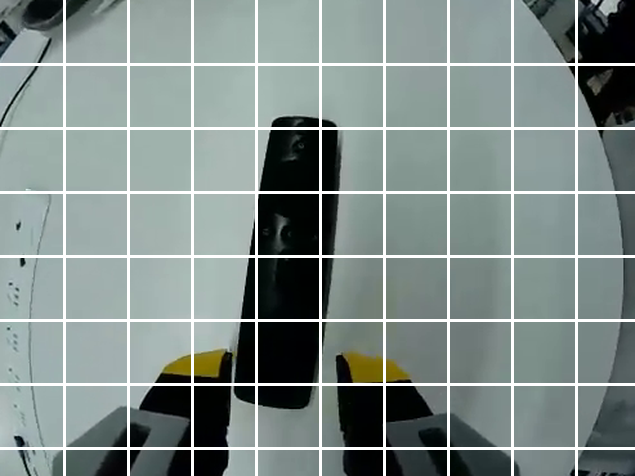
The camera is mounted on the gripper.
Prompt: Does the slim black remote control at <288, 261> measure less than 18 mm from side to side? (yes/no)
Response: No.

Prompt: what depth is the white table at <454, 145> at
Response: Approximately 153 mm.

